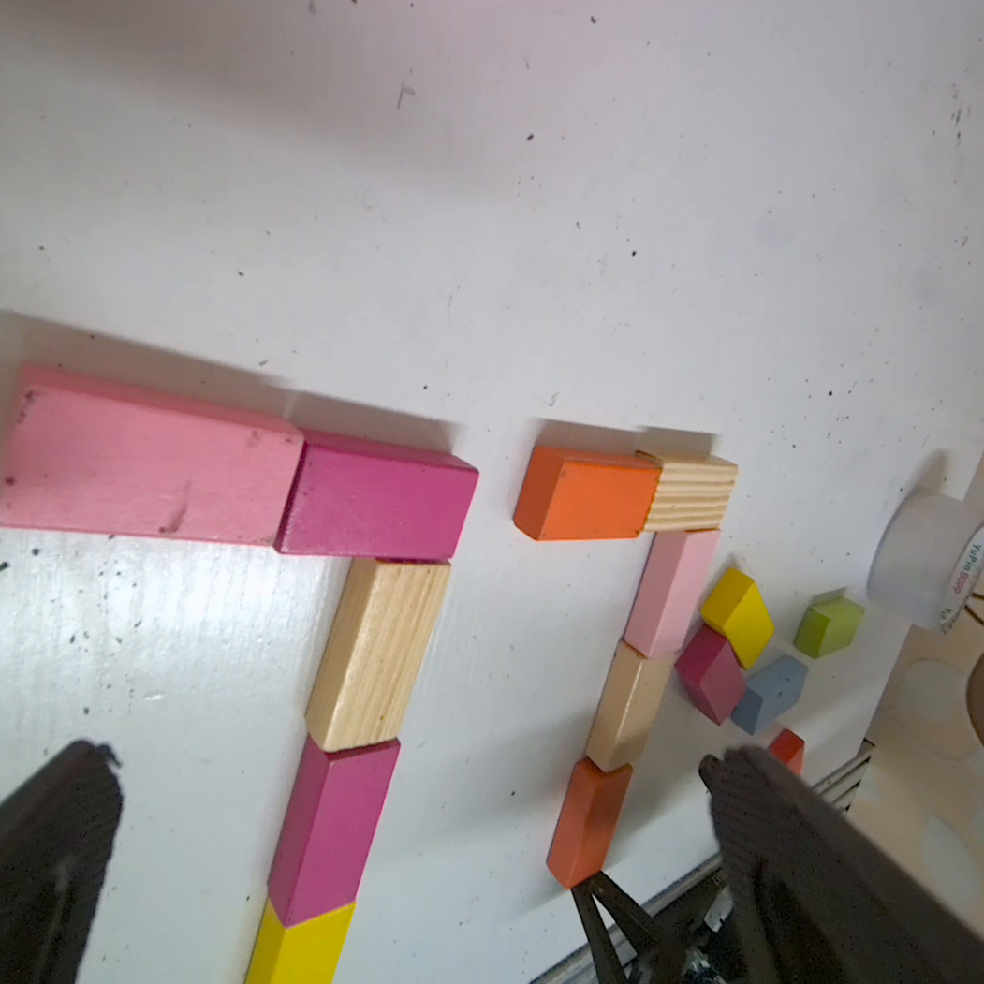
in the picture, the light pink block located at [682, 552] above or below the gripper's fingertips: above
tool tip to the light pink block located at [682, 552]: 0.22 meters
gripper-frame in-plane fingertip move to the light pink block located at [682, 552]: right 0.12 meters, down 0.09 meters
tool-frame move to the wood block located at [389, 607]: left 0.01 meters, down 0.04 meters, forward 0.08 meters
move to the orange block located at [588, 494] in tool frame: right 0.06 meters, down 0.04 meters, forward 0.13 meters
